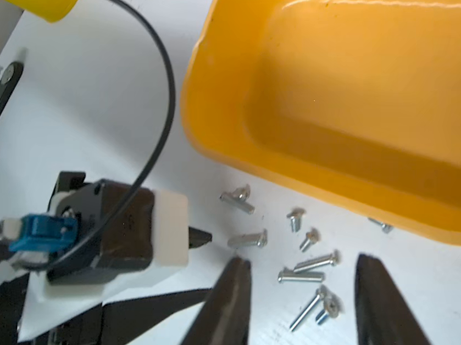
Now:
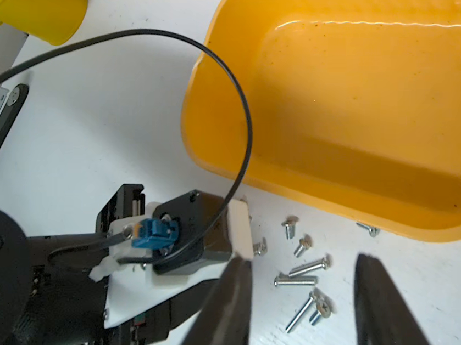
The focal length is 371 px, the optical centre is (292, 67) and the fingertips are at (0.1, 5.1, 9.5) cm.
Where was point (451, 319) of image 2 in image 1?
out of view
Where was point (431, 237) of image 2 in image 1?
[450, 238]
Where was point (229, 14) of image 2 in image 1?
out of view
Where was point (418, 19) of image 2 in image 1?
out of view
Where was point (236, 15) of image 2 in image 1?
out of view
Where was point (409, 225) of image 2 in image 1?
[425, 223]
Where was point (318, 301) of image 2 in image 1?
[325, 299]
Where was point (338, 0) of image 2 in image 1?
out of view
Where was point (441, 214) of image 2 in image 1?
out of view
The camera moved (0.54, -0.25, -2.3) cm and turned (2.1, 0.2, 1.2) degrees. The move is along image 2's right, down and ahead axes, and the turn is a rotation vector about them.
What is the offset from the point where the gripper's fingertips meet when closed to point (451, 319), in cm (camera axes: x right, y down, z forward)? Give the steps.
Match in image 1: out of view, so can't triangulate
Depth: about 22.6 cm
Right of the camera: about 9.7 cm
Down from the camera: about 14.4 cm
From the fingertips = (right, down, depth) - fingertips = (9.7, 14.4, 22.6) - (0.1, 5.1, 9.5) = (9.6, 9.3, 13.1) cm
Would closing now pinch that exact spot? no
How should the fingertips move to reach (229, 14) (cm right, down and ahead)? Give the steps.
Match in image 1: out of view, so can't triangulate
Depth: about 33.7 cm
Right of the camera: about -5.7 cm
Down from the camera: about -4.5 cm
From the fingertips = (right, down, depth) - fingertips = (-5.7, -4.5, 33.7) - (0.1, 5.1, 9.5) = (-5.8, -9.6, 24.2) cm
Would closing now pinch that exact spot? no
